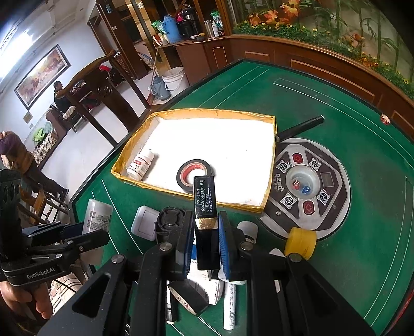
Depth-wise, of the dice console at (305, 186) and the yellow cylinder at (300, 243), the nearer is the yellow cylinder.
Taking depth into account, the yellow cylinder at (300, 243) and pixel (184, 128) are 0.319 m apart.
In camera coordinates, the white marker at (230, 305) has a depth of 0.149 m.
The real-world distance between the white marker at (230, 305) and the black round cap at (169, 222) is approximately 0.144 m.
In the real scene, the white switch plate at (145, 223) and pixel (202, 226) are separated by 0.139 m, point to point.
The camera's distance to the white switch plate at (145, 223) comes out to 0.217 m.
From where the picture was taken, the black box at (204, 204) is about 0.122 m away.
